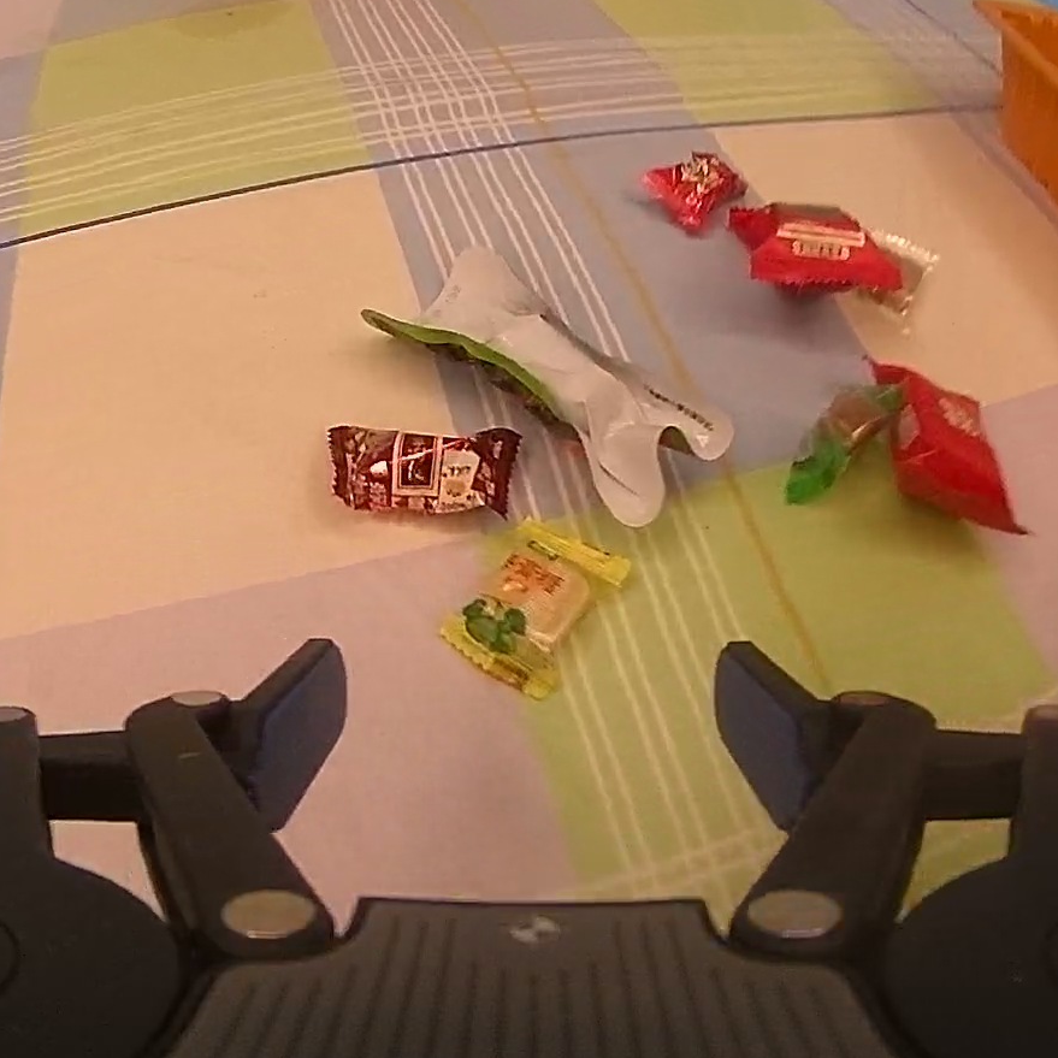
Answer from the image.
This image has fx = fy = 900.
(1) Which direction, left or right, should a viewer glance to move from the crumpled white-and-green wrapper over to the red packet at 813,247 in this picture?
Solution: right
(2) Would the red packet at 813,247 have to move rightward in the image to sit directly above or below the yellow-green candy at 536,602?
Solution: no
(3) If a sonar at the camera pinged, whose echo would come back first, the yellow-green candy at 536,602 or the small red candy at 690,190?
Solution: the yellow-green candy
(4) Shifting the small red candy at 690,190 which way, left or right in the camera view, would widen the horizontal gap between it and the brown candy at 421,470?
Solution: right
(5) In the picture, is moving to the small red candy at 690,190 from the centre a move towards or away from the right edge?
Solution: towards
